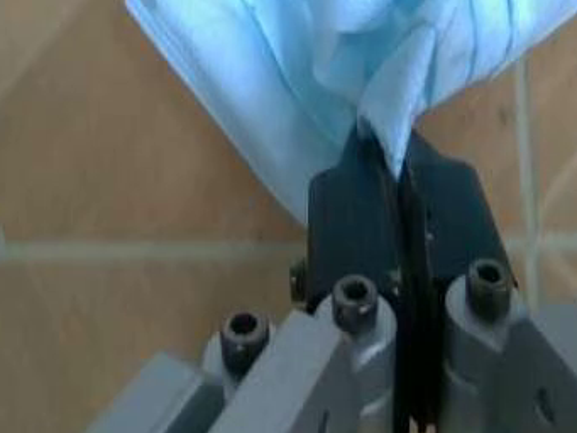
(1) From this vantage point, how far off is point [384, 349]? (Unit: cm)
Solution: The distance between the lens and point [384, 349] is 8.8 cm.
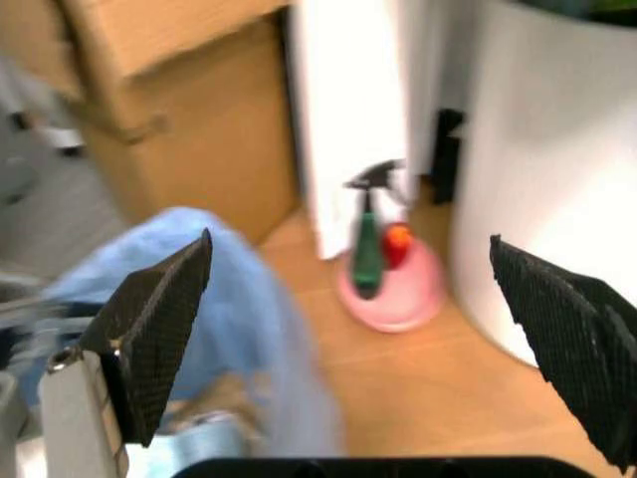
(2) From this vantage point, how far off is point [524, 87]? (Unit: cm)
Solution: The distance between the lens and point [524, 87] is 39.2 cm.
